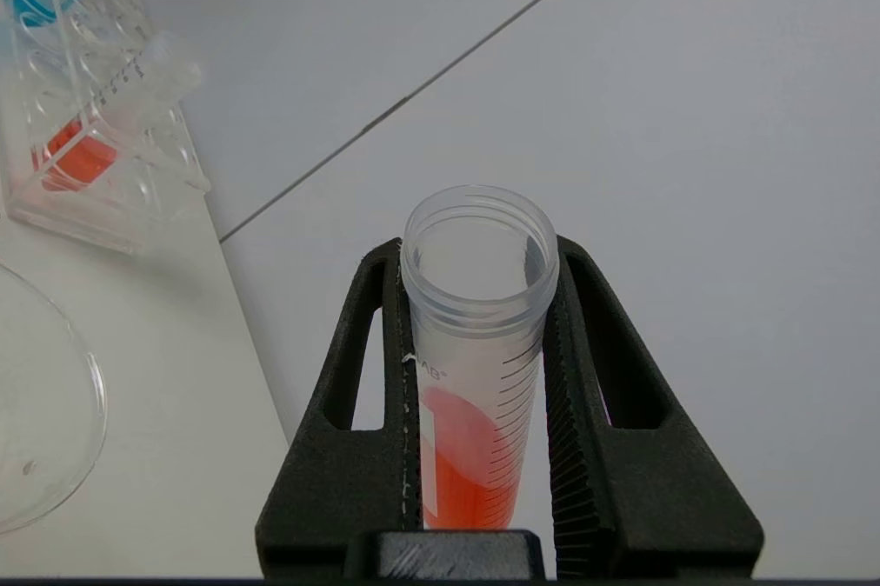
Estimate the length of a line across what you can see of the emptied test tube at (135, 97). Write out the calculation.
Actual size ≈ 10.5 cm
Edge pixels: (42, 183), (187, 49)
Size in pixels = √((187 − 42)² + (183 − 49)²) = 197 px
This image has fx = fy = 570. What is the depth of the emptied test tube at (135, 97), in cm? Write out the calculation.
Distance = focal length × actual size / size in pixels = 570 × 10.5 / 197 = 30.4 cm
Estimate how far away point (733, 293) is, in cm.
31.5
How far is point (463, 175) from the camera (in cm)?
40.4
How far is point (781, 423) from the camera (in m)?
0.294
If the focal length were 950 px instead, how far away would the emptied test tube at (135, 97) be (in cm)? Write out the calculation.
Distance = focal length × actual size / size in pixels = 950 × 10.5 / 197 = 50.6 cm
